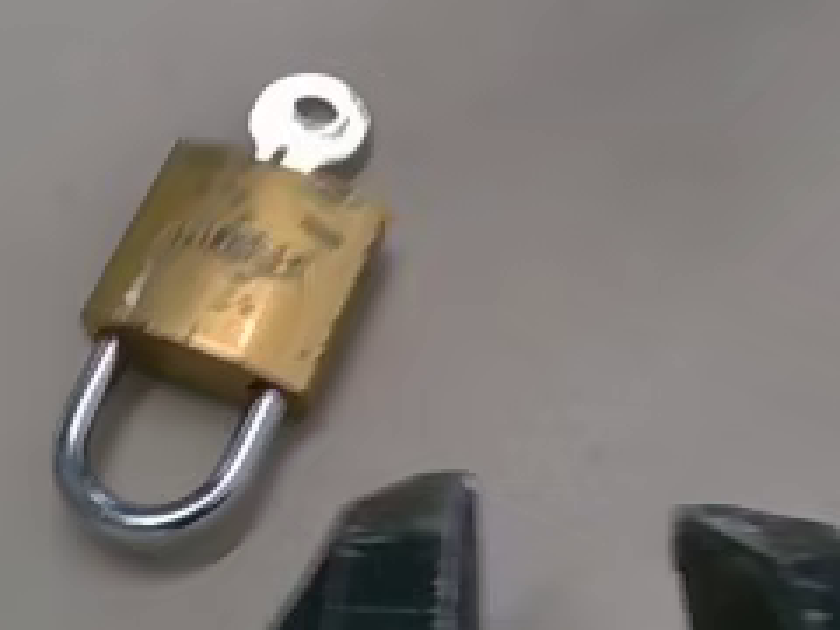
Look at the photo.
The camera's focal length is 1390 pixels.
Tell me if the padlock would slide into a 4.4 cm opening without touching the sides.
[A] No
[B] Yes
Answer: B
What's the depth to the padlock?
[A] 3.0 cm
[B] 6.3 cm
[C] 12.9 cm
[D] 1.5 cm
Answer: C
